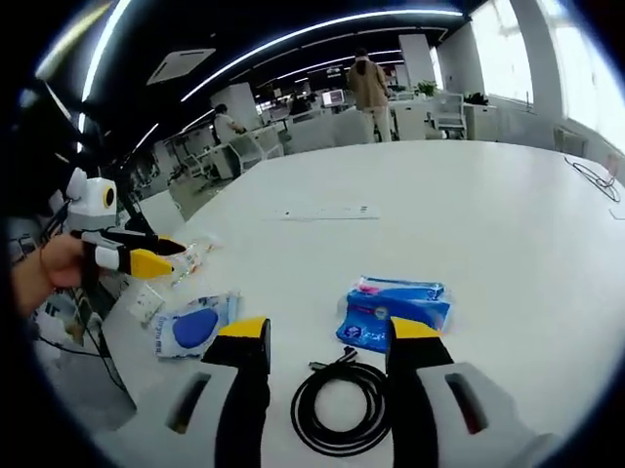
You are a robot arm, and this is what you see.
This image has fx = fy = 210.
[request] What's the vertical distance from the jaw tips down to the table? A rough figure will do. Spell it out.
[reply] One hundred thirty-two millimetres.
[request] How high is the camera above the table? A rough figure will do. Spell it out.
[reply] Two hundred fifty millimetres.
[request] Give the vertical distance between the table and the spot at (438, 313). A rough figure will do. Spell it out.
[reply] Twenty-eight millimetres.
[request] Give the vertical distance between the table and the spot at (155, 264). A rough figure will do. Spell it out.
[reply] One hundred seventy-four millimetres.
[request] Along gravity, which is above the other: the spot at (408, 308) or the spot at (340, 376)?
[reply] The spot at (408, 308).
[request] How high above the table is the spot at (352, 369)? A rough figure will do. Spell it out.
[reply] Eighteen millimetres.
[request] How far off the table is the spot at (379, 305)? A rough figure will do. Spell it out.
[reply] Twenty millimetres.
